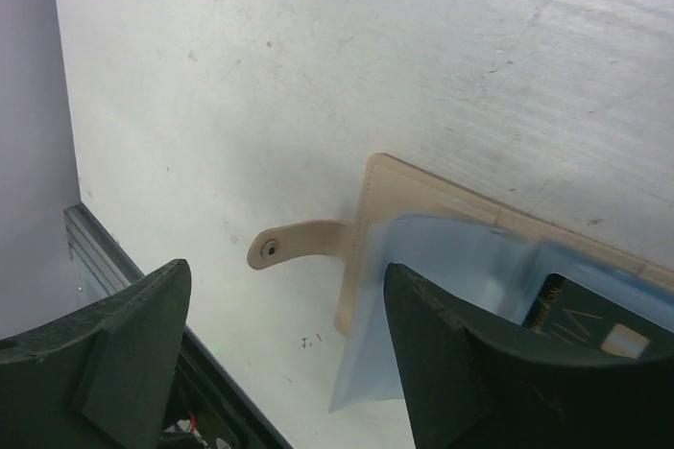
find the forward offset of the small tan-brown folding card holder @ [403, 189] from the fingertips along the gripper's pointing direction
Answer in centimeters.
Approximately 4.2 centimeters.
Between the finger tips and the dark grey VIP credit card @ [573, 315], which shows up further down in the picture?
The dark grey VIP credit card @ [573, 315] is further down in the picture.
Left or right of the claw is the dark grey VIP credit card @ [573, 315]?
Right, judging by the image.
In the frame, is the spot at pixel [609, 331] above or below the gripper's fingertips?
The spot at pixel [609, 331] appears below the gripper's fingertips in the frame.
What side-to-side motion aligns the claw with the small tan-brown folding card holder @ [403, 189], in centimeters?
Maybe 5.0 centimeters right.
